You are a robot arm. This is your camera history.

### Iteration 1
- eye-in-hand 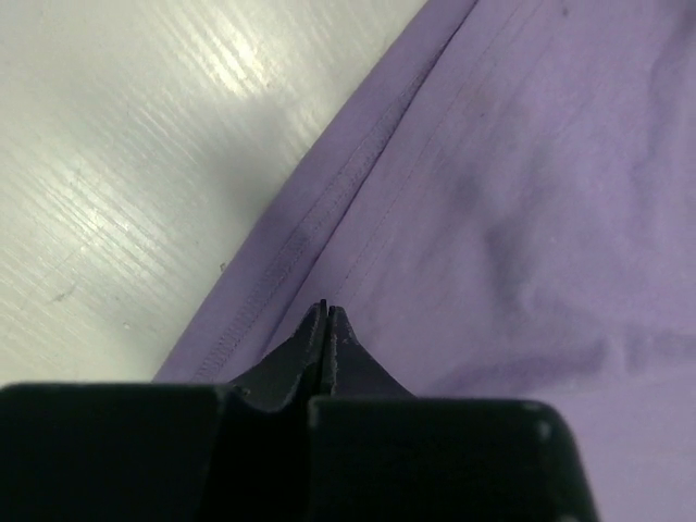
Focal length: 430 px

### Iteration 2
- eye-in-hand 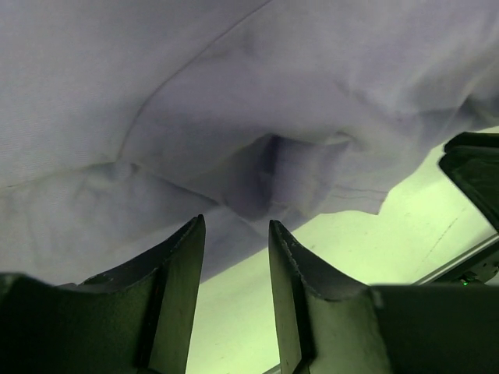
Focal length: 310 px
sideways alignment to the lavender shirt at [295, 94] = 1.1 in to the right
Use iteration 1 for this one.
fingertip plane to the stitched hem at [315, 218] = 1.0 in
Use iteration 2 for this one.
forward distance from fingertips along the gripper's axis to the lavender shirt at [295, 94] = 1.6 in
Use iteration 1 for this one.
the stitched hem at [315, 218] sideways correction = 0.2 in to the left
